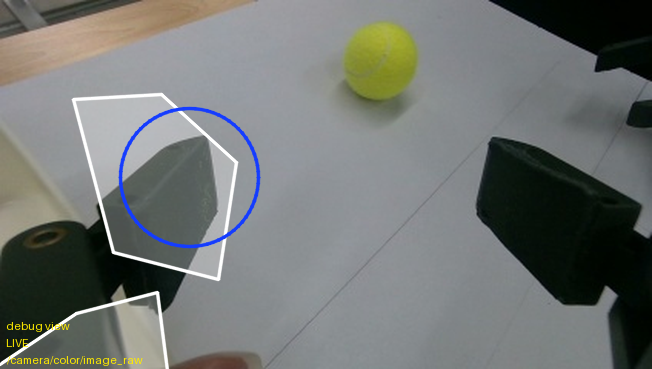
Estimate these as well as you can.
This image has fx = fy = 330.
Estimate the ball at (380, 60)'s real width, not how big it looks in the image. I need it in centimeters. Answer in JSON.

{"value_cm": 6.3}

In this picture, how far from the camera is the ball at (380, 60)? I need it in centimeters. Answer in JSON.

{"value_cm": 27.3}

